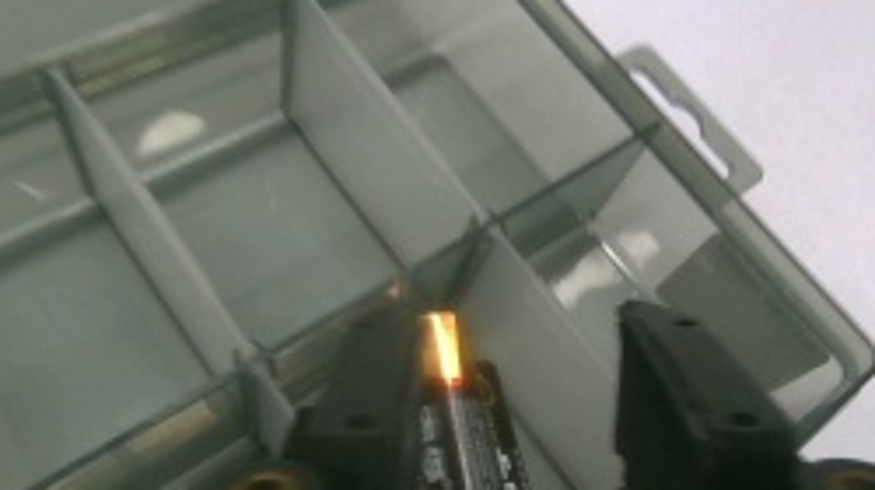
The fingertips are five centimetres off the table.
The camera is fifteen centimetres above the table.
